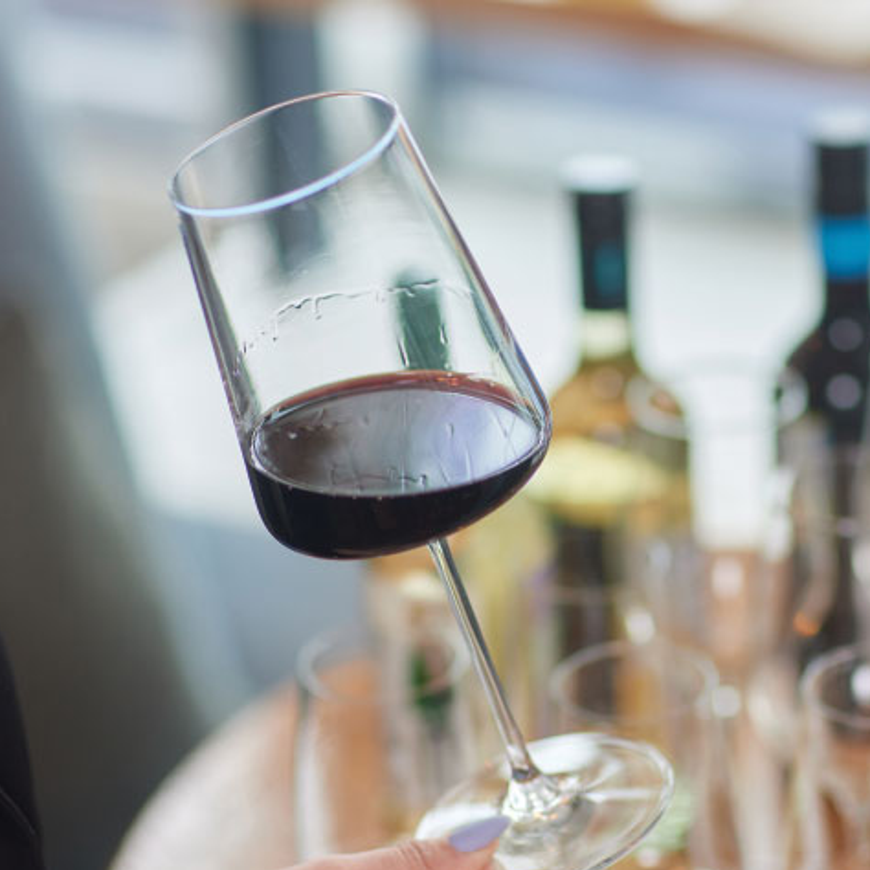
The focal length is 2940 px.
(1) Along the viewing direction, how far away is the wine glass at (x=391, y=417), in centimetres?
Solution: 88.1 centimetres.
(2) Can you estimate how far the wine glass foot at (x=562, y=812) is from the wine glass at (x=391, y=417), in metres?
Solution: 0.169 metres.
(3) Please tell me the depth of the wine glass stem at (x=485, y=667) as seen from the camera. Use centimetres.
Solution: 94.7 centimetres.
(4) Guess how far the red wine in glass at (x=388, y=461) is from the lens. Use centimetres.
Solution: 88.2 centimetres.
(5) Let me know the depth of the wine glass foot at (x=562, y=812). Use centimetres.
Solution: 97.8 centimetres.
